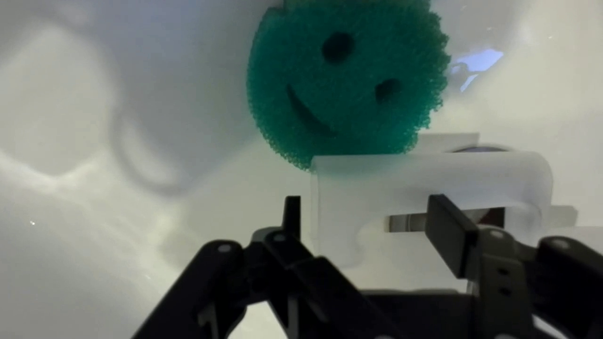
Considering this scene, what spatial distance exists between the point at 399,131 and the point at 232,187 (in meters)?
0.11

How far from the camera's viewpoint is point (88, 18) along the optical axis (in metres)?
0.17

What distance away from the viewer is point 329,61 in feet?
0.52

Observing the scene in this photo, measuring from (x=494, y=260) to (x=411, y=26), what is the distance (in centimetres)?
10.5

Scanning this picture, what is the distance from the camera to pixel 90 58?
0.585 feet

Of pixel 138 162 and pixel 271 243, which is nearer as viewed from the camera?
pixel 271 243

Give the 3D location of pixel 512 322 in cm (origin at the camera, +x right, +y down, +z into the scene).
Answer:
(4.5, 3.2, 7.4)

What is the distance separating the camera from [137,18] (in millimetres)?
171

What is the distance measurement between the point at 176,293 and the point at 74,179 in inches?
6.22

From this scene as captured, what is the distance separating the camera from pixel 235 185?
0.22 metres

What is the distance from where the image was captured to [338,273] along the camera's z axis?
95 mm

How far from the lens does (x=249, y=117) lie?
20.1 centimetres

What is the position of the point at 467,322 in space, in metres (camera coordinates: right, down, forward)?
(0.040, 0.037, 0.085)

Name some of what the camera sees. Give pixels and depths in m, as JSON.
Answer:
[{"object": "jar", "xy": [349, 188], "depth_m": 0.164}, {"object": "green smiley scrubber", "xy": [349, 75], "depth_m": 0.161}]

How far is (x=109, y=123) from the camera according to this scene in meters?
0.20

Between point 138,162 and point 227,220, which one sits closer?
point 138,162

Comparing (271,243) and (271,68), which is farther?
(271,68)

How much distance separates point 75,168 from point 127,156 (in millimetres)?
32
